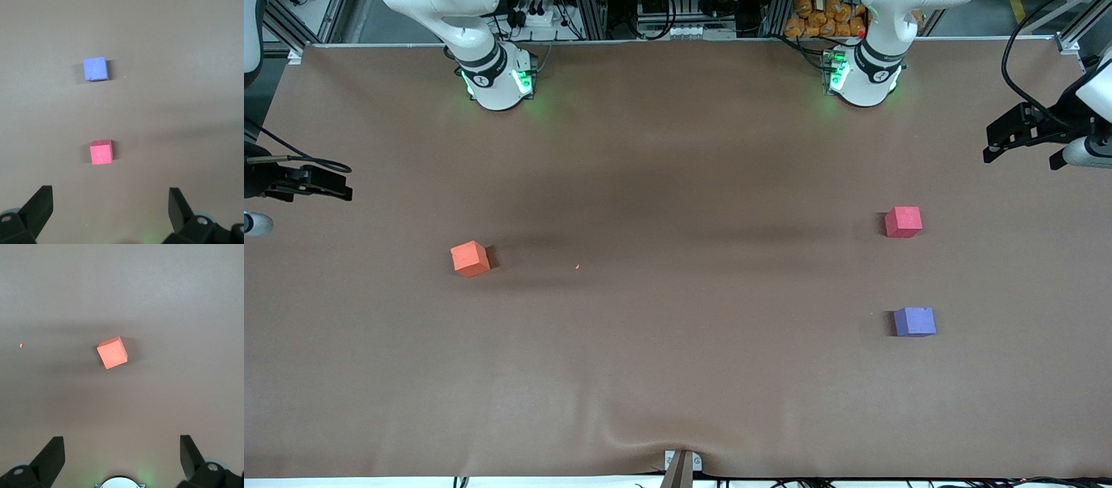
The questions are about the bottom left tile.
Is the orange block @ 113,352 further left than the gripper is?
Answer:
yes
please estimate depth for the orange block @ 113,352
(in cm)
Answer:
approx. 50.5 centimetres
